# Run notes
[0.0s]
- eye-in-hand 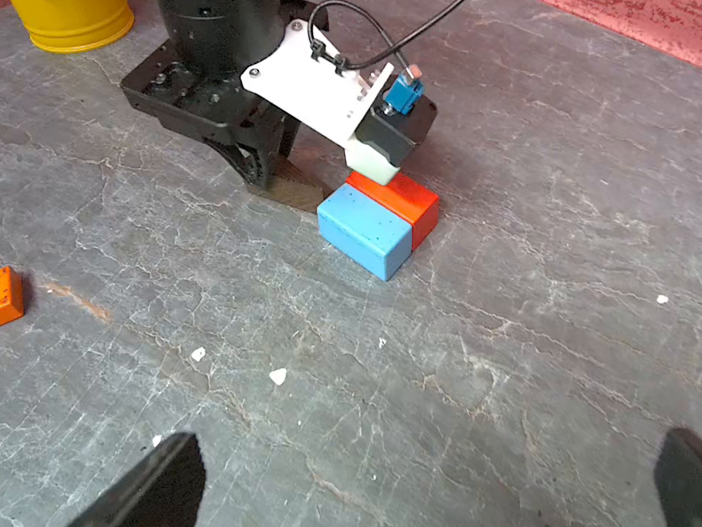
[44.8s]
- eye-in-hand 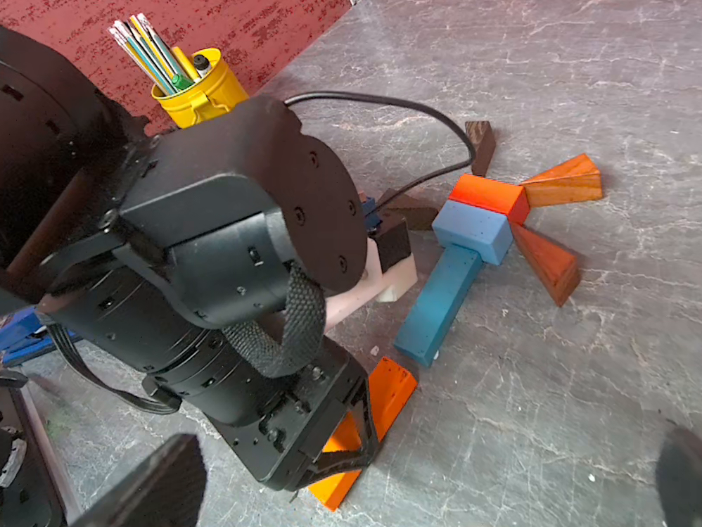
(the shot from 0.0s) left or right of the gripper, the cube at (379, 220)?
left

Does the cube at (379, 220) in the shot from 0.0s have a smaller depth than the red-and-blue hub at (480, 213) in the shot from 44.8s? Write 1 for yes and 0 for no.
1

